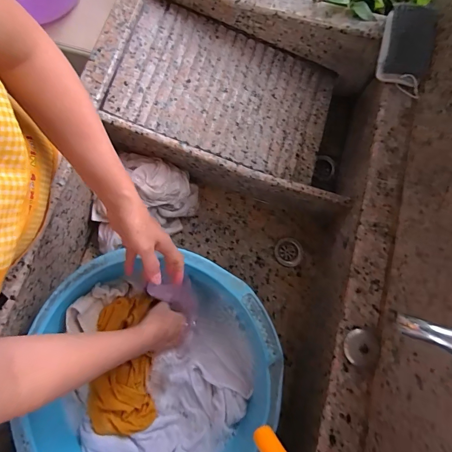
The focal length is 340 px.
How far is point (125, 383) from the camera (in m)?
0.53
